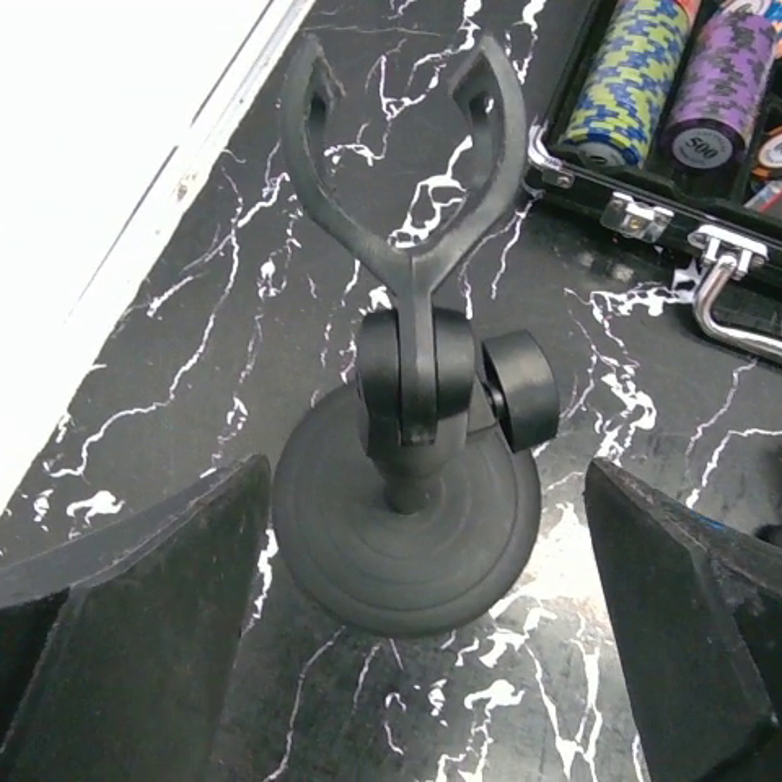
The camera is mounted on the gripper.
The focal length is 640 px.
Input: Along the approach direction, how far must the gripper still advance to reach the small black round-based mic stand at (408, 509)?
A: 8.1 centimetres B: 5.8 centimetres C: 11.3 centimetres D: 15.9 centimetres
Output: B
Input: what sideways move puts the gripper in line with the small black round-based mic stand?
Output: 1.0 centimetres to the left.
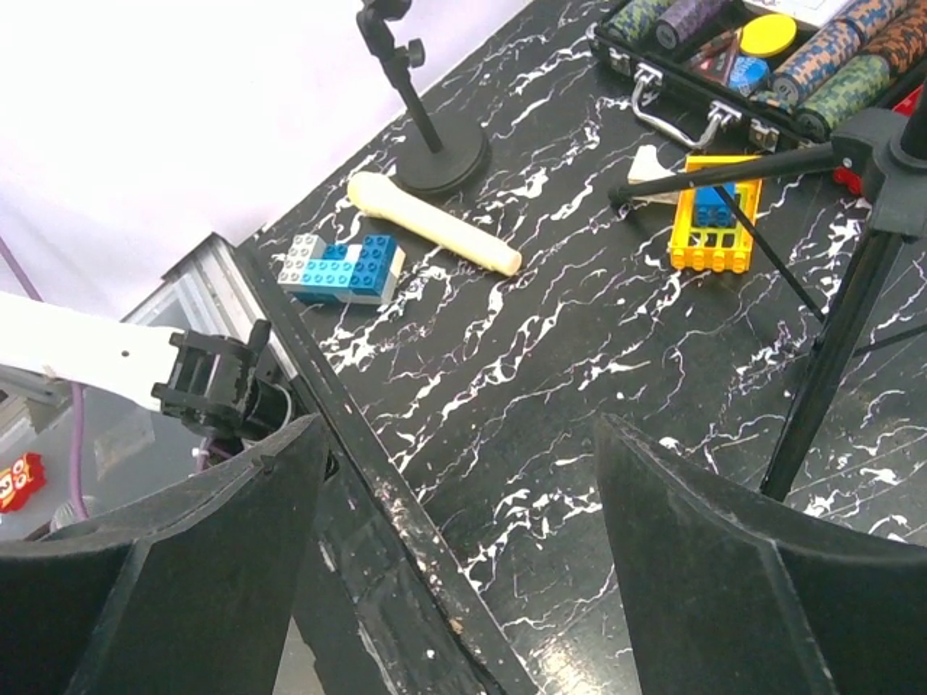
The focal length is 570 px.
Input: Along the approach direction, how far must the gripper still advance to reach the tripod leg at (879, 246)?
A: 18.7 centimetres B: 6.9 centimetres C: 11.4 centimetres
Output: C
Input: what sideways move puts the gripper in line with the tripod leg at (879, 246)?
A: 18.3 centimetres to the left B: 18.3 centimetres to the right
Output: B
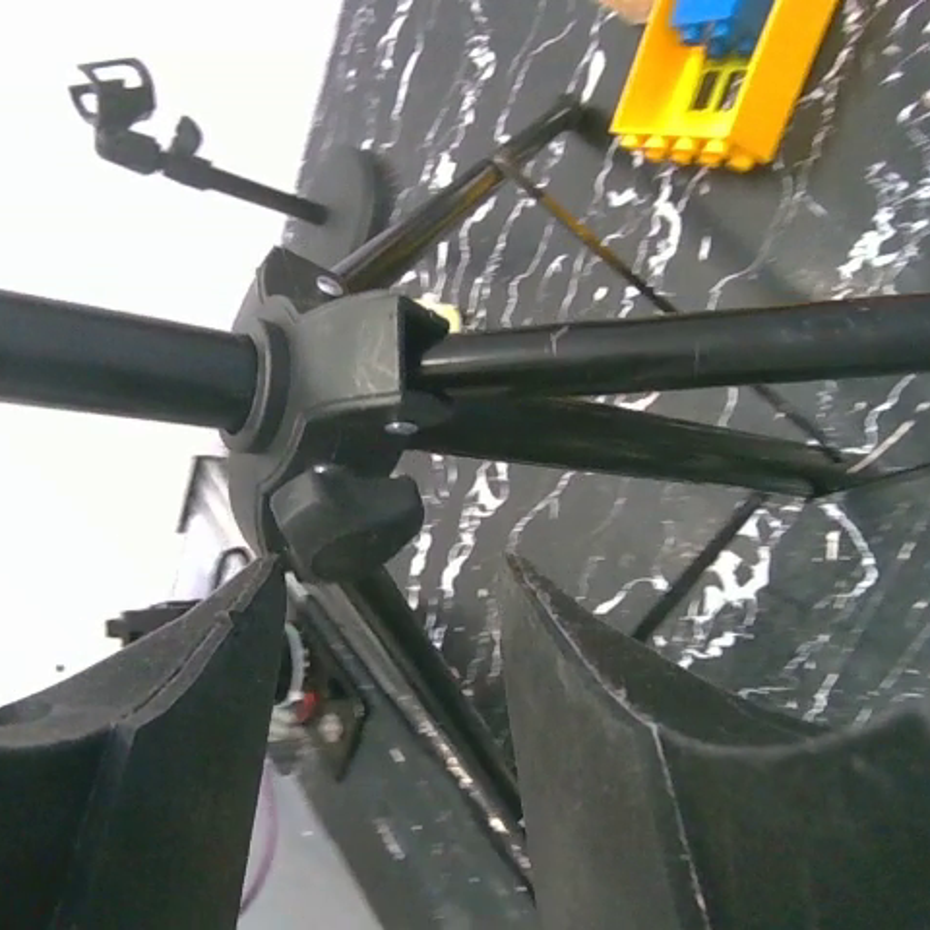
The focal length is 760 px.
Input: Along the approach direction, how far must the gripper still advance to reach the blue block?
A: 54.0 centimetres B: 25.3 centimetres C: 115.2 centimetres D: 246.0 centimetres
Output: B
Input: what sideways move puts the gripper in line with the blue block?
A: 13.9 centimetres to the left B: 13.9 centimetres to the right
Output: B
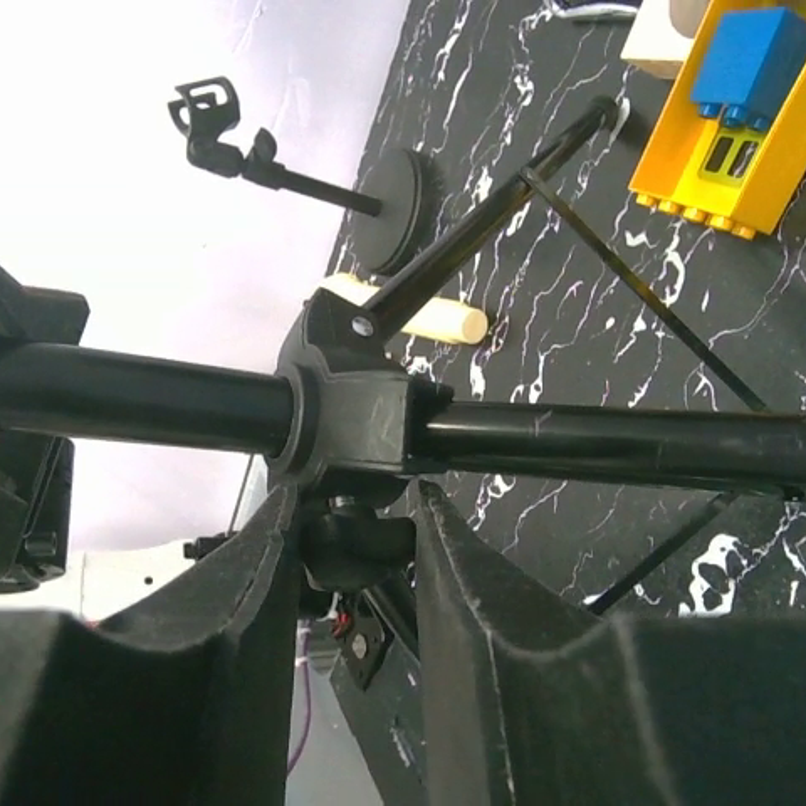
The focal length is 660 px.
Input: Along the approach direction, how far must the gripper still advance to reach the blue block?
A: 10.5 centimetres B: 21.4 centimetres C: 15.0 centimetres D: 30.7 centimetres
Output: B
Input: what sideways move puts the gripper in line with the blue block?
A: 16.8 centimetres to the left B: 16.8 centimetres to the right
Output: B
